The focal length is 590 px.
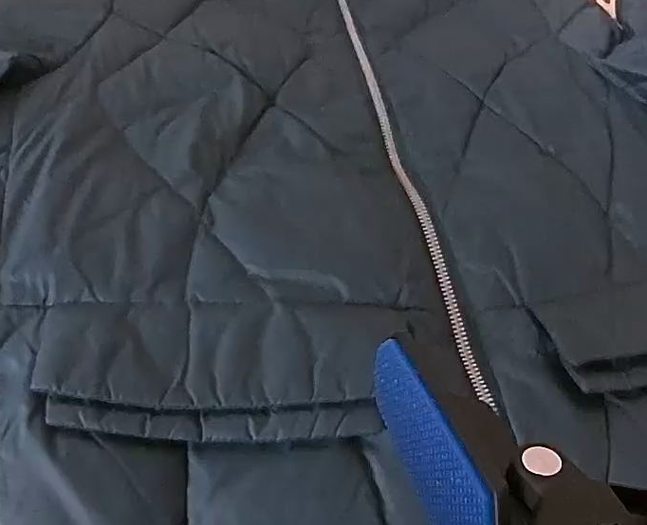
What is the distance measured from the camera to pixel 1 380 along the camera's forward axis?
7.70 inches

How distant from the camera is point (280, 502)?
19.2 centimetres

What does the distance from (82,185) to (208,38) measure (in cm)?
14.4

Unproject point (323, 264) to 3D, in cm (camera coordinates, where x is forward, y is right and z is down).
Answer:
(25.5, 0.0, 0.1)

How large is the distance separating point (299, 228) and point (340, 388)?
0.085m

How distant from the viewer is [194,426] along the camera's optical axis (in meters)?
0.198

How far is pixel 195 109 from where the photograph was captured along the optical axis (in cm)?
29.7

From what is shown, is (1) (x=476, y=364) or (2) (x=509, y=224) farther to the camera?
(2) (x=509, y=224)

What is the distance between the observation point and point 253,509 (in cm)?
19.0

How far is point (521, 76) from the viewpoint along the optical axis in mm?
356

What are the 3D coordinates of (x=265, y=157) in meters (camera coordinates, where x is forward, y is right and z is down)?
(0.288, -0.029, -0.053)

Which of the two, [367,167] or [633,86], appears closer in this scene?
[367,167]

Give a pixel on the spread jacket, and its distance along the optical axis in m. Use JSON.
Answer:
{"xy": [287, 180], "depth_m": 0.283}

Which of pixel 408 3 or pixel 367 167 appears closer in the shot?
pixel 367 167

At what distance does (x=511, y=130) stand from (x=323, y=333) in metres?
0.183

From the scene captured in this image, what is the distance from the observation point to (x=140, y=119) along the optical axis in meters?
0.287

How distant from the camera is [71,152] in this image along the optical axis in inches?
10.39

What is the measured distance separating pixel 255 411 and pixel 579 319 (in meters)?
0.162
